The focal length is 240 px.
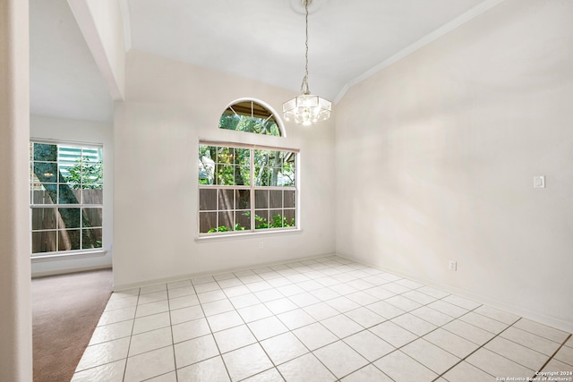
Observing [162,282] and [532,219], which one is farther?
[162,282]

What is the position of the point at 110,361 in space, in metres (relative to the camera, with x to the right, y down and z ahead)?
(-1.34, 1.30, 1.85)

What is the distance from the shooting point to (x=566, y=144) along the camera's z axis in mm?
2209

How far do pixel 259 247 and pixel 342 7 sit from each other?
11.5 ft

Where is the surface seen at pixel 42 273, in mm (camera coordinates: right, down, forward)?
(-3862, 1304, 3861)

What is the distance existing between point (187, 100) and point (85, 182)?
259 cm

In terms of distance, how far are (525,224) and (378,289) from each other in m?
1.71

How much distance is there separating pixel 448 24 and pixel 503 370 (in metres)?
3.60

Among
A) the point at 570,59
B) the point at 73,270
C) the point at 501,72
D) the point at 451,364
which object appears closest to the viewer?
the point at 451,364

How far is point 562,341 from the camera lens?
2.07m

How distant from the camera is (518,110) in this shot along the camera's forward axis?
8.19ft

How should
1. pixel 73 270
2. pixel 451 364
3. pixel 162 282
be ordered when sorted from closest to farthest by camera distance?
pixel 451 364
pixel 162 282
pixel 73 270

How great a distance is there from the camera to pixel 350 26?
10.1 ft

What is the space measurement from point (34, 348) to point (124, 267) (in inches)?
47.1

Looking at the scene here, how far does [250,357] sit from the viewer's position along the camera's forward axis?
6.23 ft

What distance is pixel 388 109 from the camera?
383 centimetres

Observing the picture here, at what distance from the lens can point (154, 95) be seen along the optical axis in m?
3.38

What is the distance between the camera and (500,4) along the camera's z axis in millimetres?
2605

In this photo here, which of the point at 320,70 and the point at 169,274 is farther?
the point at 320,70

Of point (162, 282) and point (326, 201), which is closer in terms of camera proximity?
point (162, 282)

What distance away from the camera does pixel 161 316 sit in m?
2.52

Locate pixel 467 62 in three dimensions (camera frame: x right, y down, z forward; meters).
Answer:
(2.14, -1.52, 2.88)

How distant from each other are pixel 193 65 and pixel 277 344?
12.4ft
